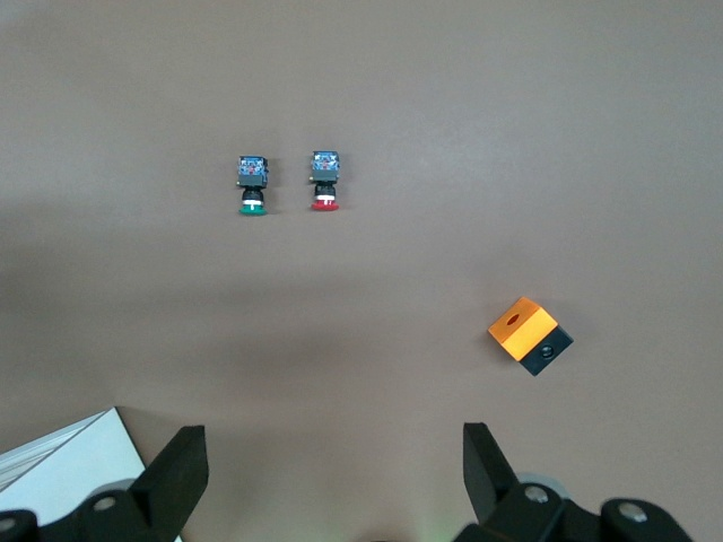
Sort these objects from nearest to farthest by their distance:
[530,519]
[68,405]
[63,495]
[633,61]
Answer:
[530,519]
[63,495]
[633,61]
[68,405]

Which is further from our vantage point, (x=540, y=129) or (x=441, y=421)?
(x=441, y=421)

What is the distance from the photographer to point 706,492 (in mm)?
680

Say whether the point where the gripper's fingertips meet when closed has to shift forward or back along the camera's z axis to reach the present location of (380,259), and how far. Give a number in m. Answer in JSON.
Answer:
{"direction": "forward", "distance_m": 0.475}

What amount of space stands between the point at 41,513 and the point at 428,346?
518mm

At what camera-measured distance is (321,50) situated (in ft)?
1.97

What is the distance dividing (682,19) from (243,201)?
641mm

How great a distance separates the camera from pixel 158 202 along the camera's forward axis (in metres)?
0.63

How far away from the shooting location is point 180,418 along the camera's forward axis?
2.232 feet

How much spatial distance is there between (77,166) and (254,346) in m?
0.37

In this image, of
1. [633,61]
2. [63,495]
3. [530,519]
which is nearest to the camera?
[530,519]

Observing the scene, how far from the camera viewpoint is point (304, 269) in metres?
0.64

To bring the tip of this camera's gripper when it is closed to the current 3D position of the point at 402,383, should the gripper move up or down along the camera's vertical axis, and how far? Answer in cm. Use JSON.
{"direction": "down", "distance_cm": 10.9}

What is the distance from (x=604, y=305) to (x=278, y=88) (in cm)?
56.6

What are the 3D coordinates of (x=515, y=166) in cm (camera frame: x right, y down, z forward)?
(21.4, -15.0, 61.5)

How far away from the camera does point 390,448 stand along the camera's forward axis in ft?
2.24

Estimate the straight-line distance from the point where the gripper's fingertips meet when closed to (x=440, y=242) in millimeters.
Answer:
496

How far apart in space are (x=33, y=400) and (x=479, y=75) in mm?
832

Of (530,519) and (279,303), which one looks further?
(279,303)

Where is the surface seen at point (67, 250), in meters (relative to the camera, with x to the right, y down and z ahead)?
(-0.443, -0.034, 0.647)

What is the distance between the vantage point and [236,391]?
0.67m

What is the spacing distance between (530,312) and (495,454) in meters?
0.49

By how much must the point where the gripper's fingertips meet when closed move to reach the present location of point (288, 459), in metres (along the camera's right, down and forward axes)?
(-0.108, 0.234, 0.523)

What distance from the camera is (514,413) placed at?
0.67m

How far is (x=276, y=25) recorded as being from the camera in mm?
596

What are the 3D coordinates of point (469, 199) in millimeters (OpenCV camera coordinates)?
(150, -105, 623)
